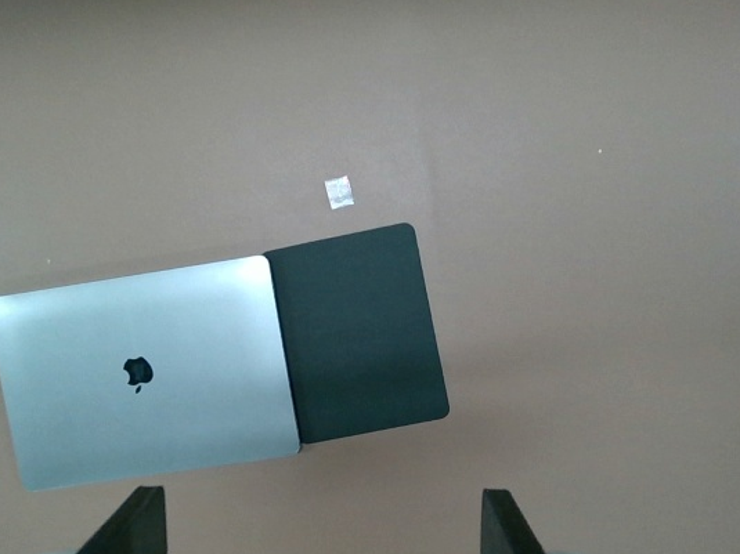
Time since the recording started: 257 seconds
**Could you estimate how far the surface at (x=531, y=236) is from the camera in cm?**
~54.8 cm

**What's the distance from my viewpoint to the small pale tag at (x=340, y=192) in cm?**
~54.8 cm

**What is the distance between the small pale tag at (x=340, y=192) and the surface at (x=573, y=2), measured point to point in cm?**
~29.6 cm

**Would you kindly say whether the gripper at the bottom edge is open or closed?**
The gripper is open.

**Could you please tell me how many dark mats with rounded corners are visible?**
There is one dark mat with rounded corners.

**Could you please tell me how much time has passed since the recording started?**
257 seconds

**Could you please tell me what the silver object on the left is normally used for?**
Computing, such as work or browsing

